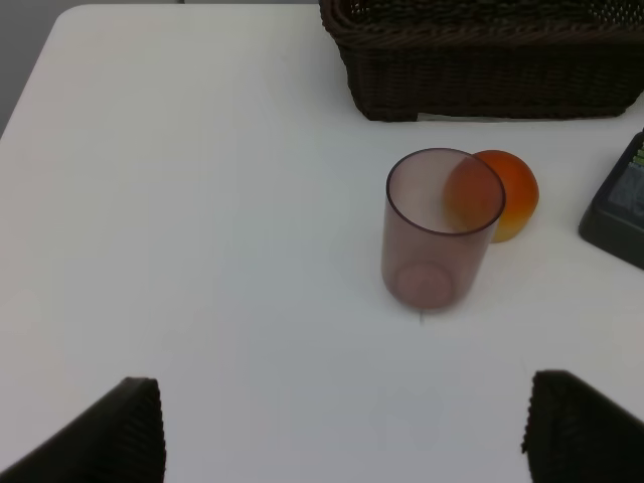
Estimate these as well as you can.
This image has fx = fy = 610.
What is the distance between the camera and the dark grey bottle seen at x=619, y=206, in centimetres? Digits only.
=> 42.6
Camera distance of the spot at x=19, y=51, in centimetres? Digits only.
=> 70.0
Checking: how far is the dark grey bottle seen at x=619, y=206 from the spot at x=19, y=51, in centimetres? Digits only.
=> 64.0
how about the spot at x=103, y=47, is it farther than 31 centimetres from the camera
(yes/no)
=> Yes
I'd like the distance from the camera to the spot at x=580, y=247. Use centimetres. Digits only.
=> 45.8
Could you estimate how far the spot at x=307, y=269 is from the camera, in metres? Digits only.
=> 0.451
